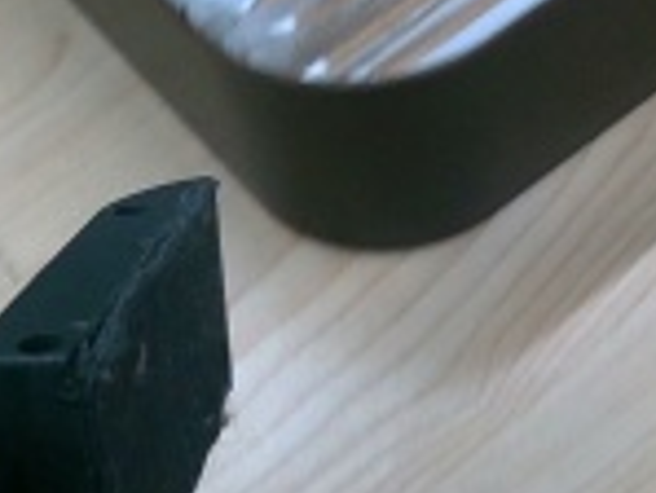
<question>The surface at (605, 147) and the surface at (15, 437): distance? I need it in centimeters.</question>
<answer>19.9</answer>
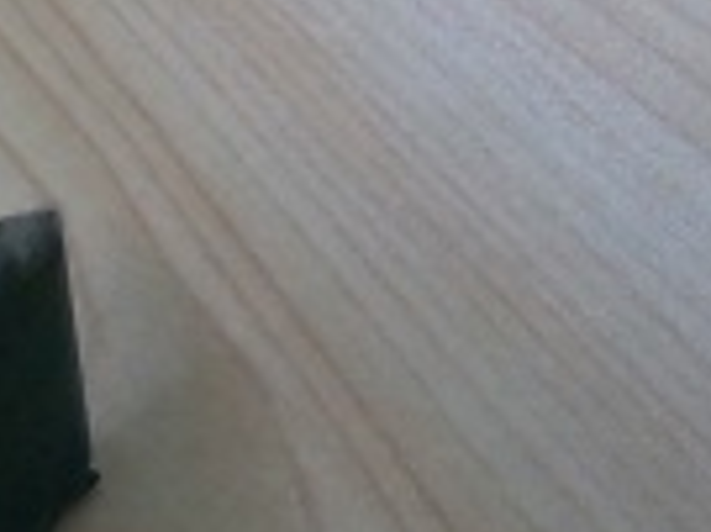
<question>The surface at (181, 192) and the surface at (703, 186): distance? I need it in centimeters.</question>
<answer>5.0</answer>
